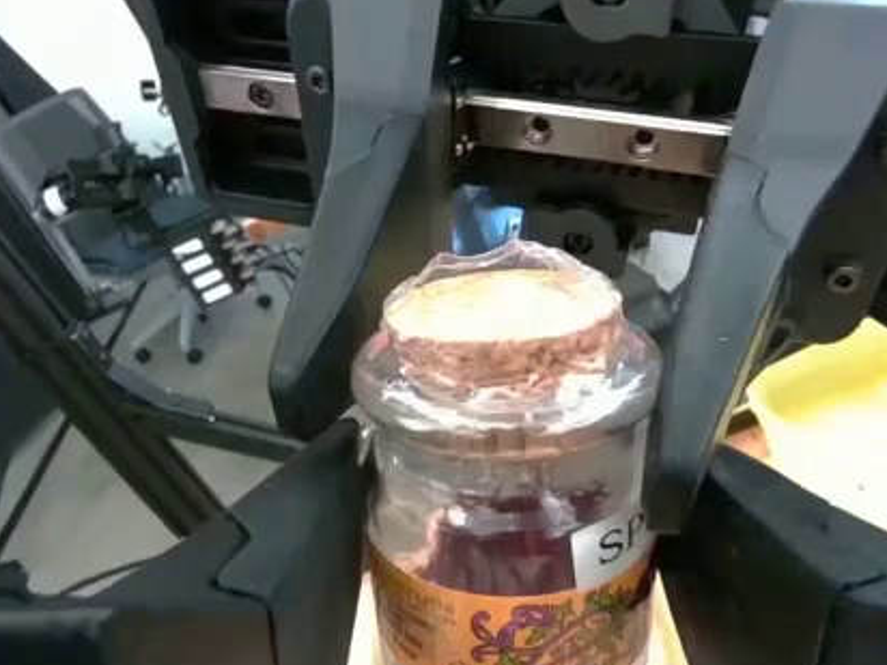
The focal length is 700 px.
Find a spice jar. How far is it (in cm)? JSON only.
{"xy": [507, 366], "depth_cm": 7.5}
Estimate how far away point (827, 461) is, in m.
0.514
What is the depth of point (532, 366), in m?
0.075
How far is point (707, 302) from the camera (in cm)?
8.3
